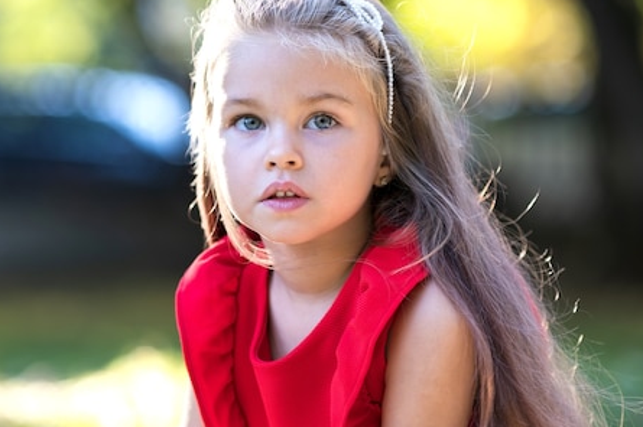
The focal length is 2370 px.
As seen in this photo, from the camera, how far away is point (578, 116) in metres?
21.0

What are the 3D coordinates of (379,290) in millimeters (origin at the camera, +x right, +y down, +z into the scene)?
(100, 133, 4092)

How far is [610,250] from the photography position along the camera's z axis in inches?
786

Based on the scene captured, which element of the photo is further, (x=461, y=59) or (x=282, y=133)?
(x=461, y=59)

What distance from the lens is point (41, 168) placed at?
20.3 metres

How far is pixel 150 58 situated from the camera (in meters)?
21.9

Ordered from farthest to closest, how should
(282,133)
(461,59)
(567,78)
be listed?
(567,78)
(461,59)
(282,133)

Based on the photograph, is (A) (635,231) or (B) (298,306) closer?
(B) (298,306)

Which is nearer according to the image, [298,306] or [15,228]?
[298,306]

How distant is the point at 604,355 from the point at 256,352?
28.0ft

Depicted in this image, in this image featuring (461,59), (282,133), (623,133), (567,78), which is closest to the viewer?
(282,133)

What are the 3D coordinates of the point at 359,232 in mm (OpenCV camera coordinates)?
(71, 37, 4464)

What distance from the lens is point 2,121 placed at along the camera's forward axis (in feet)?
66.2

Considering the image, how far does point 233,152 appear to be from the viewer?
4.22m

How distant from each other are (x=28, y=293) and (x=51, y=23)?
37.0m

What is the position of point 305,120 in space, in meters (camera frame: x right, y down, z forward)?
(-0.03, -0.16, 4.14)

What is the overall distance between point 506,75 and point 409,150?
2384cm

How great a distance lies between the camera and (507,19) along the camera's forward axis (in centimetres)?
3497

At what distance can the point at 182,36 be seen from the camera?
3070 centimetres

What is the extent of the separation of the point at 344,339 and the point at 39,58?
5424cm

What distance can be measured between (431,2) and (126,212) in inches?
313

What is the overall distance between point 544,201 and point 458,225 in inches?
664

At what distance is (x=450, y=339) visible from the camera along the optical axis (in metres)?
4.00
